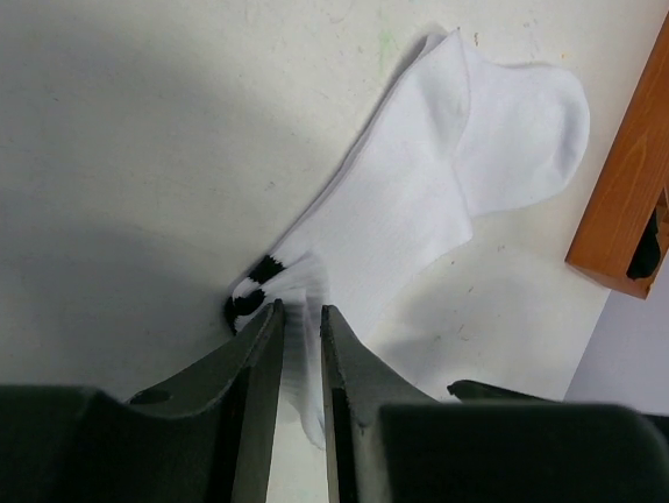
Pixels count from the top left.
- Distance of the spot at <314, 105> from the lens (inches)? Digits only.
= 5.8
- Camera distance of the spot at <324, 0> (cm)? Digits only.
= 13.8
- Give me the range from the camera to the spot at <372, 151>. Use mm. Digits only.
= 169
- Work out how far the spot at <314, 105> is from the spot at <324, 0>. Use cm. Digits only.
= 3.0
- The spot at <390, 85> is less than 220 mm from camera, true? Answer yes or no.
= Yes.
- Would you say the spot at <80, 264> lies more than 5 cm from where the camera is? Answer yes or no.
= Yes.
